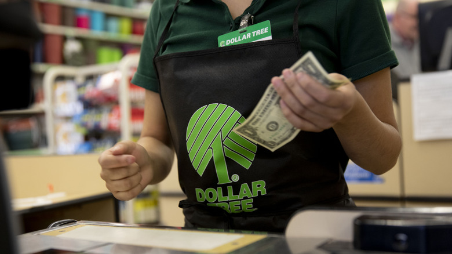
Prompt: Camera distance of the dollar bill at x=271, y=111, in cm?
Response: 79.7

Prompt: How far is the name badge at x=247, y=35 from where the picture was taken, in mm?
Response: 895

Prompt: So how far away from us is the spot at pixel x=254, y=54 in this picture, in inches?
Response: 34.7

